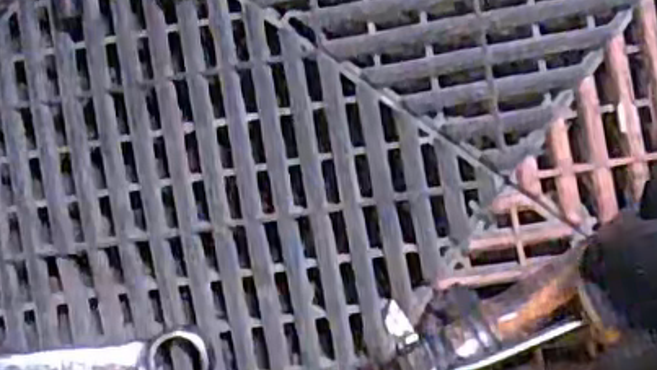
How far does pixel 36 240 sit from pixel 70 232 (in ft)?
0.047

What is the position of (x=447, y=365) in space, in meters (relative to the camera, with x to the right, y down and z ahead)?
(0.041, 0.062, 0.323)

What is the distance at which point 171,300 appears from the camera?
36.9 centimetres

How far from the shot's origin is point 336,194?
362 millimetres

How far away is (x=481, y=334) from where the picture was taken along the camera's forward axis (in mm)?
329

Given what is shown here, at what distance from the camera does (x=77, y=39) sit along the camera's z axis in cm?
36.4

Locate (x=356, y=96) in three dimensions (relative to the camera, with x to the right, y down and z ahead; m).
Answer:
(0.011, -0.034, 0.360)

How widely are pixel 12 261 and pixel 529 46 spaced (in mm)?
222

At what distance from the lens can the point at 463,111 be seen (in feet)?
1.171

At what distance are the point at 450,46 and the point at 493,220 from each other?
2.71 inches

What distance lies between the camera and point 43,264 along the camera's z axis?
1.218 feet

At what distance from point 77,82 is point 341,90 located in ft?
0.349

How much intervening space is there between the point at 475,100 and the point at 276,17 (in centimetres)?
8.4

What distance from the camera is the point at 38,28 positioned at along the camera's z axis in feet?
1.201

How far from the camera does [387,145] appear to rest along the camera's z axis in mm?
360

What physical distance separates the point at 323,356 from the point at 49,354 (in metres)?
0.111

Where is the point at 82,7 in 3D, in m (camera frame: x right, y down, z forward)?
(-0.099, -0.071, 0.363)

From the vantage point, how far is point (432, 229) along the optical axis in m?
0.360
